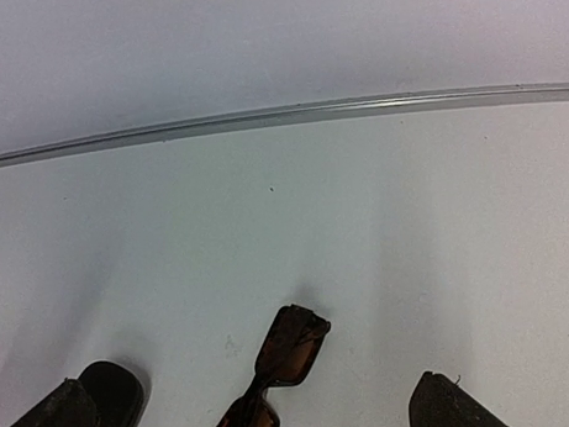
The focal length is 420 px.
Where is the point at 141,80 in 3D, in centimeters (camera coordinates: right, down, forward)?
(-19.7, -18.3, 54.6)

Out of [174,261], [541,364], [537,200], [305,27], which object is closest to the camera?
[541,364]

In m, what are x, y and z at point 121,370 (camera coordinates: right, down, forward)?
(-0.135, 0.134, 0.323)

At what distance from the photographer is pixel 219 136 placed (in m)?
0.519

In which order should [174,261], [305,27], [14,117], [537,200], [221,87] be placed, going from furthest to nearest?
[14,117]
[221,87]
[305,27]
[174,261]
[537,200]

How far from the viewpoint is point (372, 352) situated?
1.024 feet

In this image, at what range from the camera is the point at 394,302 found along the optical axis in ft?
1.089

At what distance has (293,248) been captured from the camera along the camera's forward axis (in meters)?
0.390

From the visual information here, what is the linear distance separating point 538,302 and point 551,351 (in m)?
0.041

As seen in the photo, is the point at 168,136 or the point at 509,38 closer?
the point at 509,38

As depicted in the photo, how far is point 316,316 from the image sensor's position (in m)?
0.328

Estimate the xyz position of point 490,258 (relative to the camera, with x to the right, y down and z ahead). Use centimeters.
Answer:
(17.4, 3.9, 33.1)

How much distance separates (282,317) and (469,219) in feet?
0.611

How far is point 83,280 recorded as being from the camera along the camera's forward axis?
1.405 ft

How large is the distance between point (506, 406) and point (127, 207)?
438 mm

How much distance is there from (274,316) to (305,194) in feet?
0.432

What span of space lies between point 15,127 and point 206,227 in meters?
0.491

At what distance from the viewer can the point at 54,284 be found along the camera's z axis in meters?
0.435

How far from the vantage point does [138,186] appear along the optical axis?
49.9 cm

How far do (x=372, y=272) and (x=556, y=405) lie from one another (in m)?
0.188

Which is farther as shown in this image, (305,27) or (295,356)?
(305,27)

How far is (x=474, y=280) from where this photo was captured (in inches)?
12.75

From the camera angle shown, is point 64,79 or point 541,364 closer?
point 541,364
